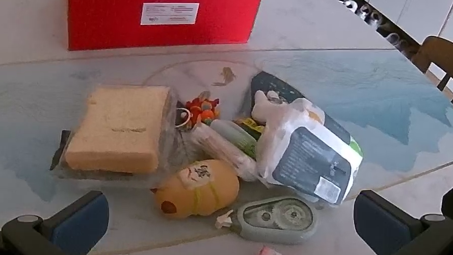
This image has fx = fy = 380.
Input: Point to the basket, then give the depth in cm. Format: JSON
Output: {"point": null, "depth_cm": null}
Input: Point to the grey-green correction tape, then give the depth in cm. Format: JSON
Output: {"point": [277, 220], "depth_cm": 33.9}
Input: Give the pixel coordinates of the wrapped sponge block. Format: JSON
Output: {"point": [119, 130]}
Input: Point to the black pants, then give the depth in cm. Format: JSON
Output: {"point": null, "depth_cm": null}
